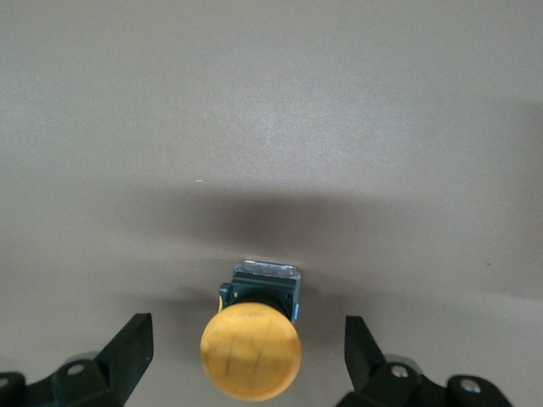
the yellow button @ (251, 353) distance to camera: 5in
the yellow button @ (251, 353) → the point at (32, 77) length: 8in
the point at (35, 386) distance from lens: 4in
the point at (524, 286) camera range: 8in
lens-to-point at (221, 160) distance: 8in
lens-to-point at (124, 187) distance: 8in
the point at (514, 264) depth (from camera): 8in
